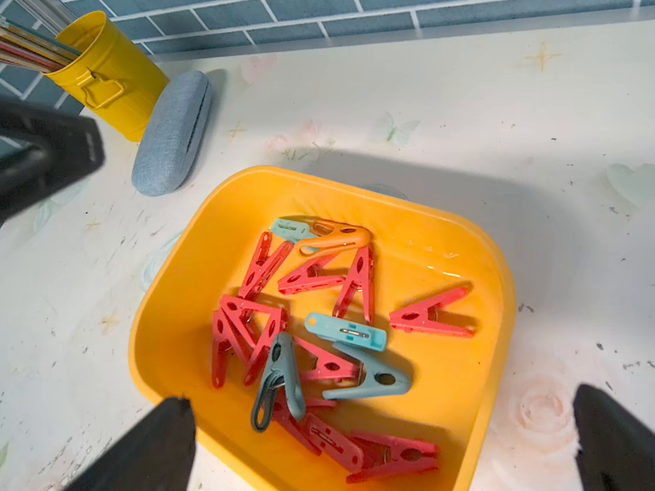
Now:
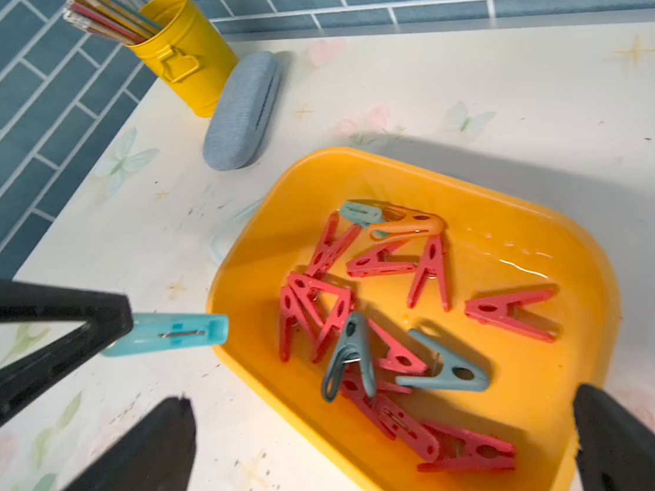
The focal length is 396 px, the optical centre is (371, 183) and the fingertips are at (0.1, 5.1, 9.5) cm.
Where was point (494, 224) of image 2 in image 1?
[415, 232]
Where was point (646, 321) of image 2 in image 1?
[554, 311]
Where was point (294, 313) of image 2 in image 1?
[227, 337]
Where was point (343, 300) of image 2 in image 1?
[274, 319]
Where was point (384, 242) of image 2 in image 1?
[314, 257]
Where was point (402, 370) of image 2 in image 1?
[332, 376]
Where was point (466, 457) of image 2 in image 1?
[391, 463]
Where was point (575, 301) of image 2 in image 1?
[490, 296]
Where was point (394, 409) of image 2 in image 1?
[321, 427]
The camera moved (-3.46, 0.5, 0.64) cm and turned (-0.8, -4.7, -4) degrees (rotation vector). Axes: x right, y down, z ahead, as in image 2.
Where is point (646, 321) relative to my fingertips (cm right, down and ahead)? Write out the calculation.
Match in image 1: (554, 311)
Lens distortion: small
Without the rotation = (554, 311) rotated by (0.8, 4.7, 4) degrees = (584, 324)
Disparity in x = 584 − 646 = -62 px
Pixels from centre = 584 − 371 = 213 px
Depth = (focal length × move right − pixels from centre × move ahead) / disparity = (396 × (-3.46) − 213 × 0.64) / (-62) = (-1370.16 − 136.32) / (-62) = -1506.48 / (-62) = 24.3 cm
Right of the camera ≈ 16.9 cm
Down from the camera ≈ 7.9 cm
From the fingertips = (right, down, depth) − fingertips = (16.9, 7.9, 24.3) − (0.1, 5.1, 9.5) = (16.8, 2.8, 14.8) cm
If I closed now, would that point be between the fingertips? no
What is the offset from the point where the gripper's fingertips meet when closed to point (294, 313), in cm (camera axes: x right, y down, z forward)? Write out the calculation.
Match in image 1: (227, 337)
Lens distortion: small
Without the rotation = (227, 337) rotated by (0.8, 4.7, 4) degrees = (254, 318)
Disparity in x = 254 − 294 = -40 px
Pixels from centre = 254 − 371 = -117 px
Depth = (focal length × move right − pixels from centre × move ahead) / disparity = (396 × (-3.46) − (-117) × 0.64) / (-40) = (-1370.16 − (-74.88)) / (-40) = -1295.28 / (-40) = 32.4 cm
Right of the camera ≈ -6.3 cm
Down from the camera ≈ 10.0 cm
From the fingertips = (right, down, depth) − fingertips = (-6.3, 10.0, 32.4) − (0.1, 5.1, 9.5) = (-6.4, 4.9, 22.9) cm
If I closed now, would that point be between the fingertips? no
